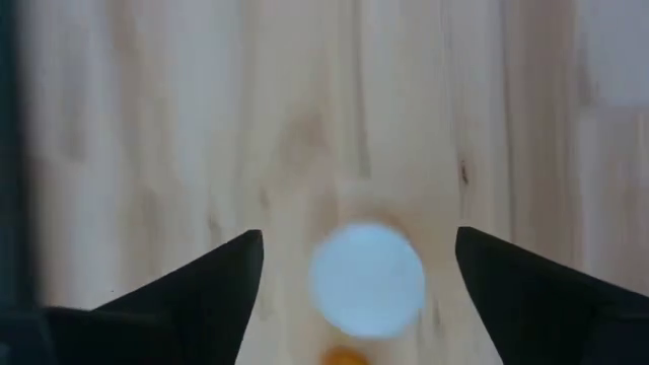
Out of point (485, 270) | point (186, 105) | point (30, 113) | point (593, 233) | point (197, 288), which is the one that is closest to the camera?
point (197, 288)

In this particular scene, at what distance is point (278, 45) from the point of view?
20.7 cm

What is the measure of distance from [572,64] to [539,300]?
0.162 metres

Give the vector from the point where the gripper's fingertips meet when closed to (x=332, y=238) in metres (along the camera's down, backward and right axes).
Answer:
(0.014, -0.092, -0.007)

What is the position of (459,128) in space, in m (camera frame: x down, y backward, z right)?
(-0.033, -0.186, 0.075)

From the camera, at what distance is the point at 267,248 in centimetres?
21.0

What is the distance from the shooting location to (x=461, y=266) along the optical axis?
0.339ft

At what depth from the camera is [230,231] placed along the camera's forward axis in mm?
215

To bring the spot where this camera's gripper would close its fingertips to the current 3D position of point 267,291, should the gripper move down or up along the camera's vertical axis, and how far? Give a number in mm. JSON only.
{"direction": "down", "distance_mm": 49}

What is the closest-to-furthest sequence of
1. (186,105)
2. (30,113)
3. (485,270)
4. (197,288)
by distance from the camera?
(197,288)
(485,270)
(186,105)
(30,113)

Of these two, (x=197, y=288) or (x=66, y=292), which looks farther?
(x=66, y=292)

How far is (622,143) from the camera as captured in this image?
0.169 m

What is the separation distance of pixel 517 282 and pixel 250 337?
18.4cm

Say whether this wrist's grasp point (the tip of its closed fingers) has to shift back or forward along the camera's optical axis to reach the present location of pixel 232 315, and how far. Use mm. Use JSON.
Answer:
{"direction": "back", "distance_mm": 27}

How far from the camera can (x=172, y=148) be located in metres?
0.223

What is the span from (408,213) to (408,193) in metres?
0.012

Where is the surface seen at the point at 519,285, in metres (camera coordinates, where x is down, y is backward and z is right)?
(0.023, -0.075, 0.044)

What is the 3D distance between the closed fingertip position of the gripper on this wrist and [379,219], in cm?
8.9

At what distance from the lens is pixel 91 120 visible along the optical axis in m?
0.237

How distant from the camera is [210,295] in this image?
0.071m

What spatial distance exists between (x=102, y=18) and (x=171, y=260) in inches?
7.10

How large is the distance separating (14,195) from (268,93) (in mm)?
203

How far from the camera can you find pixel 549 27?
6.92 inches

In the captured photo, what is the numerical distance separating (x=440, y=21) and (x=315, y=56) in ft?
0.247

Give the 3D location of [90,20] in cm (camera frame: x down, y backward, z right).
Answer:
(-12.0, -23.6, -17.2)

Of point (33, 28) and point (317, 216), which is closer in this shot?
point (317, 216)

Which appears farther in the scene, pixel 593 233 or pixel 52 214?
pixel 52 214
